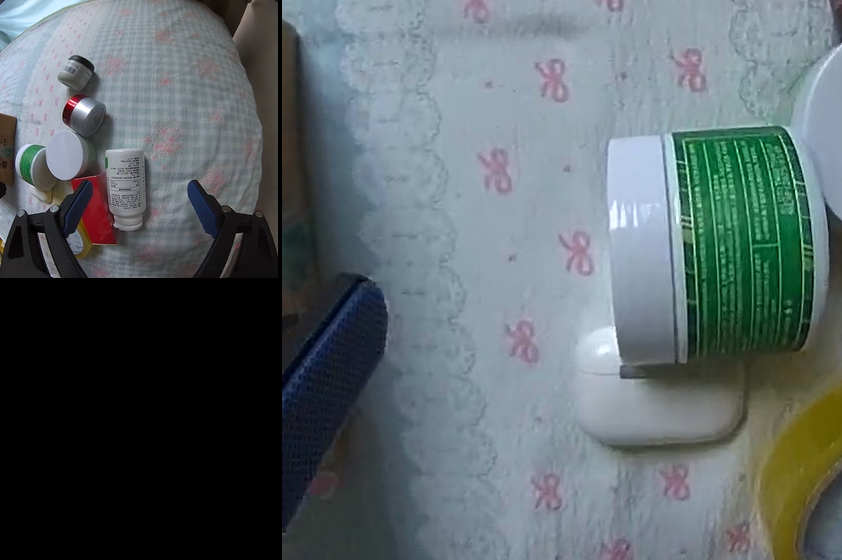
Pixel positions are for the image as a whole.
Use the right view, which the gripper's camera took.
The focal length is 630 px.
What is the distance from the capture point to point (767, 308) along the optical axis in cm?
15.9

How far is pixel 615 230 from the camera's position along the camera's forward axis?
0.523ft

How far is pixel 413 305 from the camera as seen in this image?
0.23 metres

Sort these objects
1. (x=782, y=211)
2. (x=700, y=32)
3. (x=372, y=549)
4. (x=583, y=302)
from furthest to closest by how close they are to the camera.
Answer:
1. (x=372, y=549)
2. (x=583, y=302)
3. (x=700, y=32)
4. (x=782, y=211)

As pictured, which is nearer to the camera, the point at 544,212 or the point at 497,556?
the point at 544,212

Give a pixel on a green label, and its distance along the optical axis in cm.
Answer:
[719, 248], 15.5 cm

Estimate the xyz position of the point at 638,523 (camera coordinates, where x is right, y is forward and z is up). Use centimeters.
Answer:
(2.6, 23.4, -9.7)

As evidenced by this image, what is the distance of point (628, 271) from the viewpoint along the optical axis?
158mm

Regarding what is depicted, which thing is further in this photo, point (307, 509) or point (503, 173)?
point (307, 509)

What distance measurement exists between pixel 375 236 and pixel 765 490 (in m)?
0.17

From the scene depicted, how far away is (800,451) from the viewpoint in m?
0.20

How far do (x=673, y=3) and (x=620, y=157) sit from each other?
75 millimetres

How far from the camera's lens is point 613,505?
235mm

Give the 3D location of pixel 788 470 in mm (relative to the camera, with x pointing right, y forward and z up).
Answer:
(74, 202, -69)

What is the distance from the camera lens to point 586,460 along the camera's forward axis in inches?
9.19

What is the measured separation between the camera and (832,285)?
8.42 inches

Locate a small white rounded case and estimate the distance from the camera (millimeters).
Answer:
(658,406), 213 millimeters

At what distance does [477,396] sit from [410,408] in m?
0.03

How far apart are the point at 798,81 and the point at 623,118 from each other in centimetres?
6.4
